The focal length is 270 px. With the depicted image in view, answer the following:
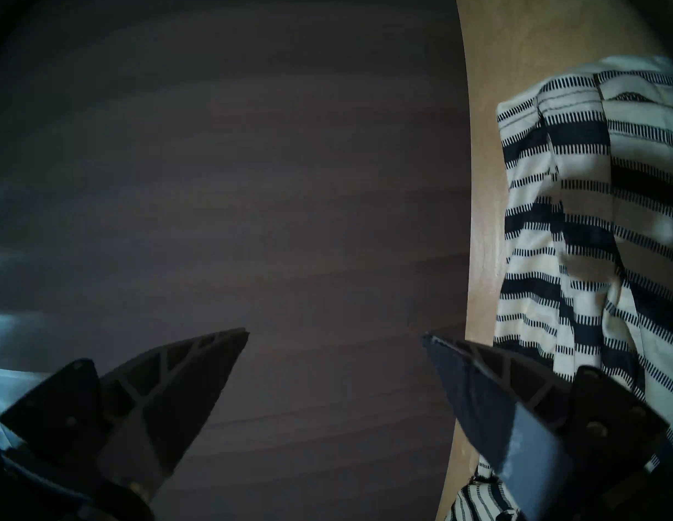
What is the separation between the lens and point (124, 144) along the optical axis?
57.6 centimetres

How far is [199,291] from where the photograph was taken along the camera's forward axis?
0.707m

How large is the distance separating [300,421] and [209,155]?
886mm

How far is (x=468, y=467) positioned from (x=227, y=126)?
0.804 m

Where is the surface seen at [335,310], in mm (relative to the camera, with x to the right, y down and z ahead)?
(-3, 153, 810)

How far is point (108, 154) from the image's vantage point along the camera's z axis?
572mm

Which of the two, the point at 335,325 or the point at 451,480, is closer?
the point at 451,480

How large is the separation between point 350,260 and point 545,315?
2.008ft

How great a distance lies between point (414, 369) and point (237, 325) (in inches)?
24.59

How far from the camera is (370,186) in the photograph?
0.730 metres

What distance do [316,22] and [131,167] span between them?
1.935 ft

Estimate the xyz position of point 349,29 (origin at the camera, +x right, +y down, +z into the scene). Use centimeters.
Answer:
(3.3, -59.3, 60.5)

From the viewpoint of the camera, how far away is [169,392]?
65mm

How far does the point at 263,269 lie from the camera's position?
0.729 meters

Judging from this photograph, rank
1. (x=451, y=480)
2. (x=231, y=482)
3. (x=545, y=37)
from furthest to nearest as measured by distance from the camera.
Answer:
1. (x=231, y=482)
2. (x=451, y=480)
3. (x=545, y=37)

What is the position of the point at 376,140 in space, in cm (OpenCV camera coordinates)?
(10.8, -32.0, 69.9)

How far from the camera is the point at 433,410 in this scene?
1011mm

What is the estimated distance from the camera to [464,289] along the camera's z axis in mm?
892

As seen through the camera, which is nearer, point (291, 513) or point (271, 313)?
point (271, 313)

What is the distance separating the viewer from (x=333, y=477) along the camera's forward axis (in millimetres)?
1009

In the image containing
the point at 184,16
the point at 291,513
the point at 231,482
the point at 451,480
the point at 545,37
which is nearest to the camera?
the point at 545,37

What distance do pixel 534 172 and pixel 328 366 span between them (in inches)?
32.22

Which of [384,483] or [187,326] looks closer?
[187,326]
